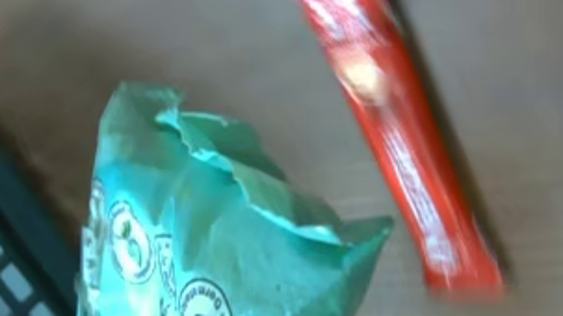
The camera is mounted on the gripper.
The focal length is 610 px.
How much more distant than the spot at pixel (383, 93) is the spot at pixel (493, 298)?
Approximately 3.9 cm.

Which lies at a shorter distance from the camera: the spot at pixel (426, 266) or the spot at pixel (240, 285)?
I'd say the spot at pixel (240, 285).

I want to know how far the spot at pixel (88, 134) is from the camera.
Close to 34.8 cm.

What is the distance between the camera and the spot at pixel (47, 0)?
Around 30.3 cm.

Camera-to-spot at pixel (259, 97) range?
Depth: 26.5 cm.

